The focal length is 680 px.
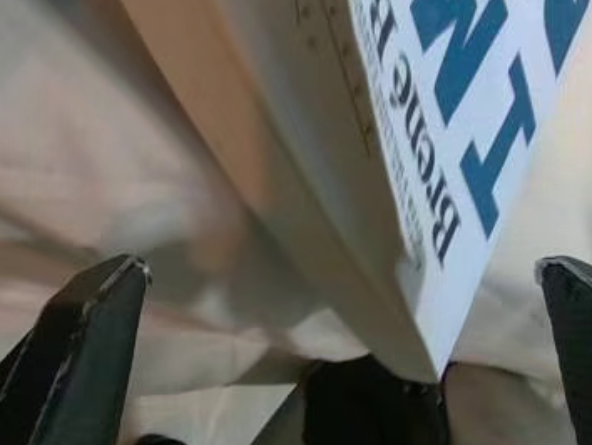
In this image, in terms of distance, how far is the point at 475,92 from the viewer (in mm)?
134

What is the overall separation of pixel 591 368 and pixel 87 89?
92mm

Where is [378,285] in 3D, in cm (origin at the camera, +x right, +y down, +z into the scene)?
(1.5, 1.1, 12.5)

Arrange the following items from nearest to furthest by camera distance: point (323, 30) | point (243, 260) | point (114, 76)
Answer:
1. point (323, 30)
2. point (114, 76)
3. point (243, 260)

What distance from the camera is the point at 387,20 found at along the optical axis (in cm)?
9.9

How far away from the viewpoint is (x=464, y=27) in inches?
4.92

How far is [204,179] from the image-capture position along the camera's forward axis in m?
0.14

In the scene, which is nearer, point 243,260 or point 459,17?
point 459,17

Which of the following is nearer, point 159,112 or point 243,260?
point 159,112

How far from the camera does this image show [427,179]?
0.12 m

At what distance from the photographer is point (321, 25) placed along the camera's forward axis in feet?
0.30

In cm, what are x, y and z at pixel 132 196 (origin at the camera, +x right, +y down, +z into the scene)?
(-3.2, -0.5, 13.4)

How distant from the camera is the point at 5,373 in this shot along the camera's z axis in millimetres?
79

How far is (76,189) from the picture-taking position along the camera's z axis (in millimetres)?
127

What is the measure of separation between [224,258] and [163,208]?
0.088ft

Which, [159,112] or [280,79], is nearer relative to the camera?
[280,79]

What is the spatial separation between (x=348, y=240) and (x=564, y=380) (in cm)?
4.1

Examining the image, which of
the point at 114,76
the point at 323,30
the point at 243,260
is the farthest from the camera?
the point at 243,260

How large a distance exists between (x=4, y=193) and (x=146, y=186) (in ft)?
0.09

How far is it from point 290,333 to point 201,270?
41 millimetres

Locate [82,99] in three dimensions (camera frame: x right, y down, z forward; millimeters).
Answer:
(-38, -22, 118)

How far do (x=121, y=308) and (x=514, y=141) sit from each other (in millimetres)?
99

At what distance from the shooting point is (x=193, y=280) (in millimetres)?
164
